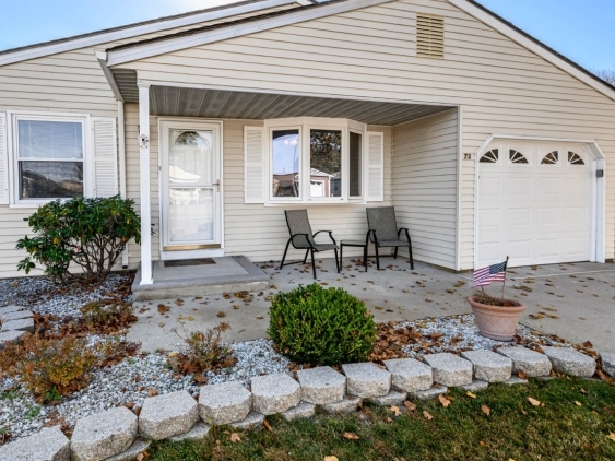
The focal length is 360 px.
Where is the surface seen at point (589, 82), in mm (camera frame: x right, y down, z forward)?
(4775, -2579, 6820)

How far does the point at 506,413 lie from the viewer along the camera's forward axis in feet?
8.23

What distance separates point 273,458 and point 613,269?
281 inches

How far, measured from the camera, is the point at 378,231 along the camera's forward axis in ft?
22.3

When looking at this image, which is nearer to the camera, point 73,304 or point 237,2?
point 73,304

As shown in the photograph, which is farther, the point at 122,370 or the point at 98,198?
the point at 98,198

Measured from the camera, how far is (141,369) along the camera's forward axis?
261 cm

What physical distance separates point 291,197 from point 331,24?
2.83 meters

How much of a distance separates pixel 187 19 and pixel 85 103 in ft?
7.46

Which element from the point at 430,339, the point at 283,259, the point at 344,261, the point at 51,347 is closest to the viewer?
the point at 51,347

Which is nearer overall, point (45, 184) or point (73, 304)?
point (73, 304)

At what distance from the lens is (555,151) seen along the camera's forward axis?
6980 mm

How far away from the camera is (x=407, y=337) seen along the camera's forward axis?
3476 mm

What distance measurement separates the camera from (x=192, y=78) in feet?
13.7

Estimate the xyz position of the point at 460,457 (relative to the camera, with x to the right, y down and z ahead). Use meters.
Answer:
(0.77, 1.17, 2.10)

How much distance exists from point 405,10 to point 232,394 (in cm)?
553

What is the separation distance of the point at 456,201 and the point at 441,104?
1.52 meters

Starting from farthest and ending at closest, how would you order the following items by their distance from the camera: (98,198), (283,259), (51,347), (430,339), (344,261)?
(344,261), (283,259), (98,198), (430,339), (51,347)

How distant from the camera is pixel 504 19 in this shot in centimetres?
595

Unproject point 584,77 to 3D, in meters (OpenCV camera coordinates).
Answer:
(4.66, -2.65, 6.74)

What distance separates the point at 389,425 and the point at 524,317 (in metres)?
2.60

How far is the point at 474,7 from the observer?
18.8 ft

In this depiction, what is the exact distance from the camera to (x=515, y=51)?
6.18m
